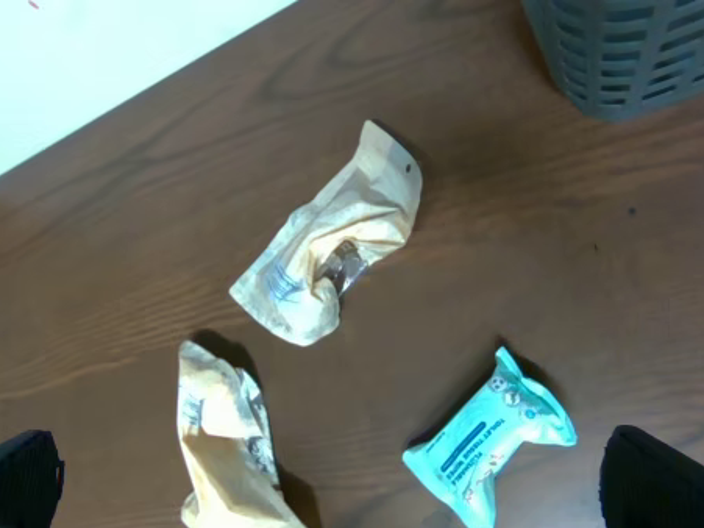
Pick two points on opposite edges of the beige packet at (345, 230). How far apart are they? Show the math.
True size ≈ 20.5 cm
Endpoints: (267, 327), (408, 154)
Size in the image = √((408 - 267)² + (327 - 154)²) = 223 px
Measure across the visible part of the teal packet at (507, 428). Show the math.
True size ≈ 11.2 cm
Endpoints: (443, 500), (544, 389)
Size in the image = √((544 - 443)² + (500 - 389)²) = 150 px
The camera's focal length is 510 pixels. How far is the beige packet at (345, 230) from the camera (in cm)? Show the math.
Distance = focal length · true size / size in the image = 510 · 20.5 / 223 = 46.9 cm
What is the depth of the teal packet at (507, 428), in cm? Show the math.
Distance = focal length · true size / size in the image = 510 · 11.2 / 150 = 38.1 cm
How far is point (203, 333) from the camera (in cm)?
55.1
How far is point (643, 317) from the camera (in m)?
0.38
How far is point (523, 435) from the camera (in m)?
0.36
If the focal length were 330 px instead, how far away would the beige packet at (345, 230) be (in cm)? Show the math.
Distance = focal length · true size / size in the image = 330 · 20.5 / 223 = 30.3 cm
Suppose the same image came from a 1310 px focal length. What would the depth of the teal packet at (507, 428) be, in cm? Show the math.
Distance = focal length · true size / size in the image = 1310 · 11.2 / 150 = 97.8 cm
